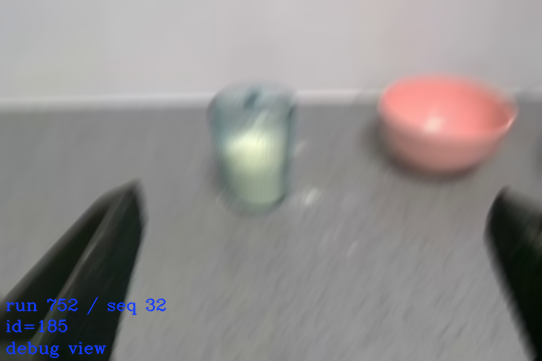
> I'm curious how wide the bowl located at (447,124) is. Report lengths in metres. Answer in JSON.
{"estimate_m": 0.137}
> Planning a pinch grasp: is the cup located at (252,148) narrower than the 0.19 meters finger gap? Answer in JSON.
{"estimate": true}
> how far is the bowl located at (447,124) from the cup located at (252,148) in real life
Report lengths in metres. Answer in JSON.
{"estimate_m": 0.270}
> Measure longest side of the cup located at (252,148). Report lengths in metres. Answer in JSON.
{"estimate_m": 0.133}
